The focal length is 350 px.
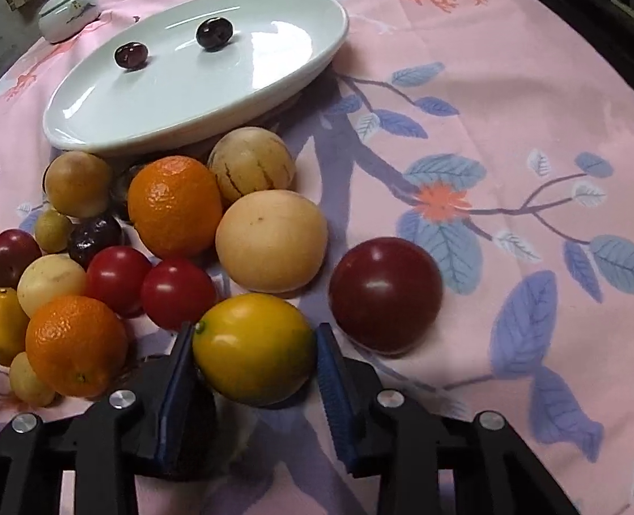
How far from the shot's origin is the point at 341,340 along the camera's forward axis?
133 millimetres

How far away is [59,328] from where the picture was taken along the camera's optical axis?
10.4 cm

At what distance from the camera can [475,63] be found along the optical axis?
0.675 ft

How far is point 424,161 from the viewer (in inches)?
6.76

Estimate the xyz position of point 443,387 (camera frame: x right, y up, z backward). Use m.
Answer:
(0.048, -0.047, -0.117)

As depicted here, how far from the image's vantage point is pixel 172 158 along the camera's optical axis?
5.45 inches

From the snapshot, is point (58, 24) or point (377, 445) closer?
point (377, 445)

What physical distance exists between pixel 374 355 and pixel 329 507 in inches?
2.32

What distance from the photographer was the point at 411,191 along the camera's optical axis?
16.3 centimetres

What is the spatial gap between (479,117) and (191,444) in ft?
0.729

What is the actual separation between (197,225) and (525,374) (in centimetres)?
14.4

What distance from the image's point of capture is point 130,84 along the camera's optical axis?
0.248 meters

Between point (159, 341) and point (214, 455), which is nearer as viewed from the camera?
point (214, 455)

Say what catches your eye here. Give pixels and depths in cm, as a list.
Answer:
- pale green oval plate [150, 134]: 15.5 cm
- large dark red plum [386, 296]: 10.9 cm
- yellow lemon [255, 349]: 10.0 cm
- lidded ceramic jar [69, 12]: 39.7 cm

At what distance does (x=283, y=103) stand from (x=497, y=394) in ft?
0.632

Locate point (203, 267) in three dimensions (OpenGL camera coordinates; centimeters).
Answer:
(-5.2, -0.5, -15.4)

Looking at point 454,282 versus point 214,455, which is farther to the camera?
point 454,282

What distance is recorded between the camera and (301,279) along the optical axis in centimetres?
13.2
